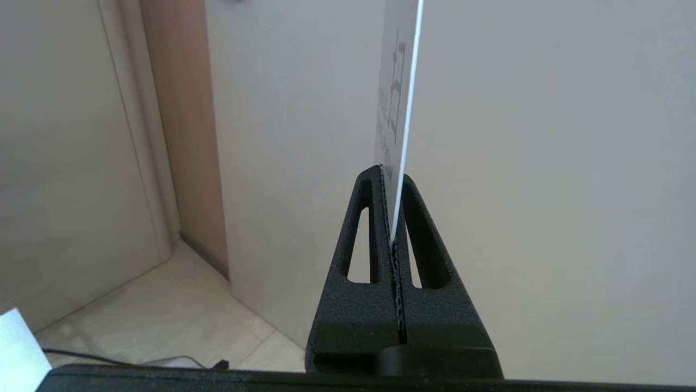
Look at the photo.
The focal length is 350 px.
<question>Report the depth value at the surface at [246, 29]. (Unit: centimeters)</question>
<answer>60.4 centimeters.</answer>
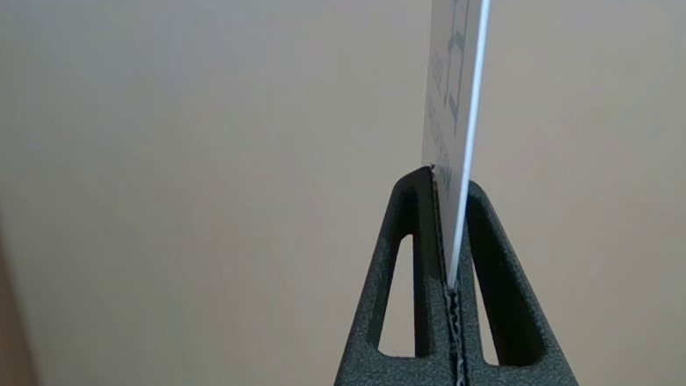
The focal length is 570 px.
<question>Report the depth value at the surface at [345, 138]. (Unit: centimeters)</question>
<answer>59.9 centimeters.</answer>
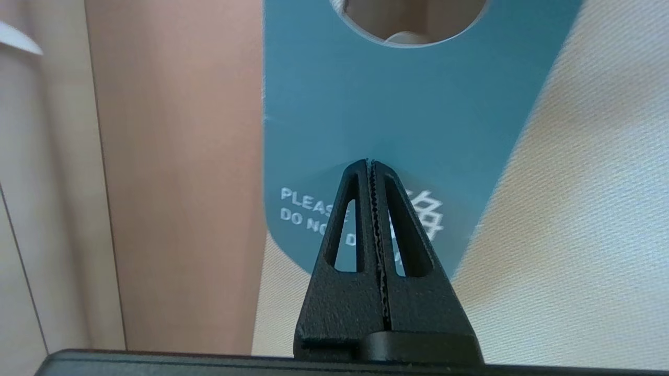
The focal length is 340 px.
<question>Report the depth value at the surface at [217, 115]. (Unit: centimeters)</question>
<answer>24.4 centimeters.</answer>
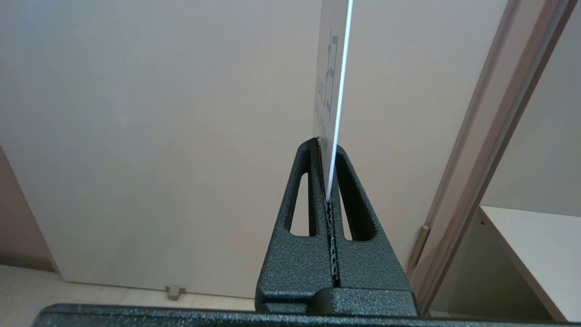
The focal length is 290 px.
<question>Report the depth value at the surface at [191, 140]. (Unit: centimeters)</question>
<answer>60.2 centimeters.</answer>
